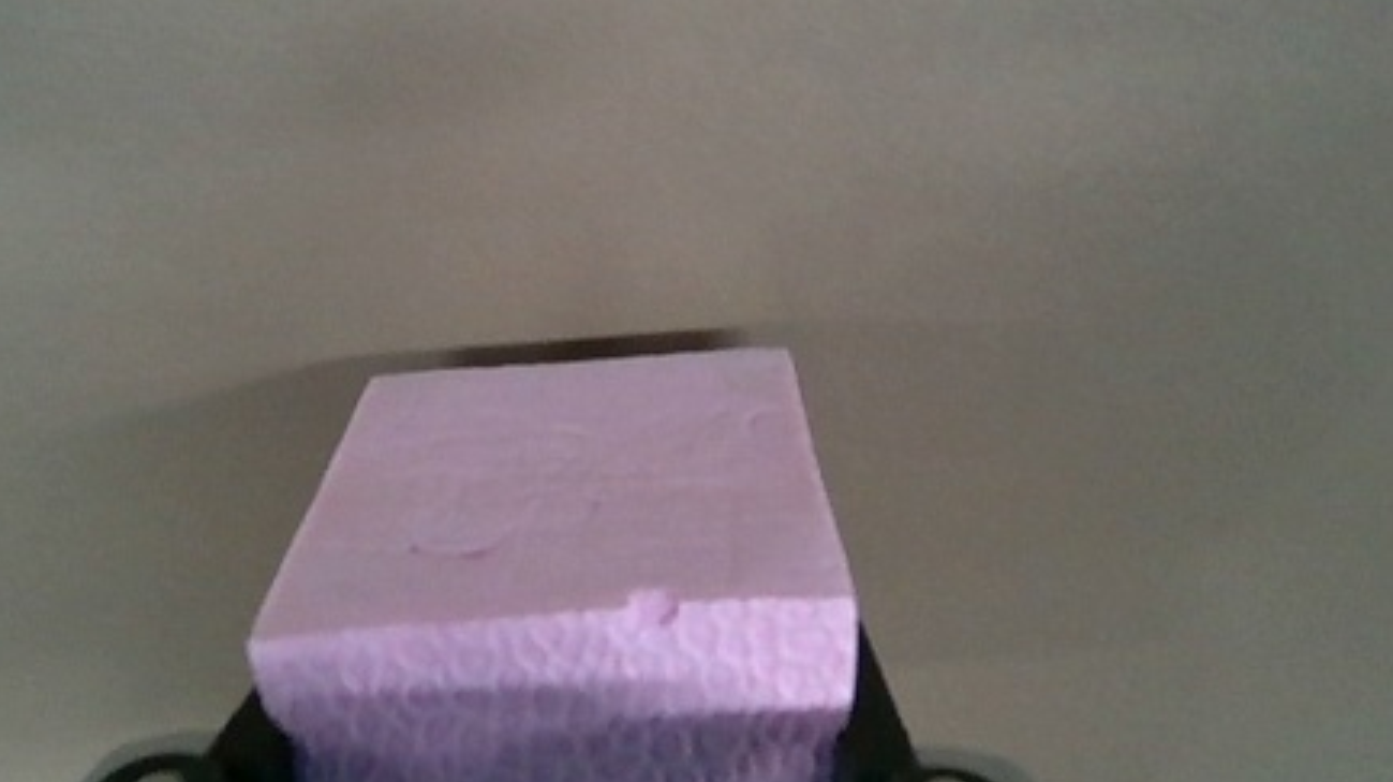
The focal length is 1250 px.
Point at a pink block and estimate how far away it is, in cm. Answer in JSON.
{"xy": [558, 632], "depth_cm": 11.9}
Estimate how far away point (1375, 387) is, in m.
0.198
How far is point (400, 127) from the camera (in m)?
0.172
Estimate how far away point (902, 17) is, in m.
0.169
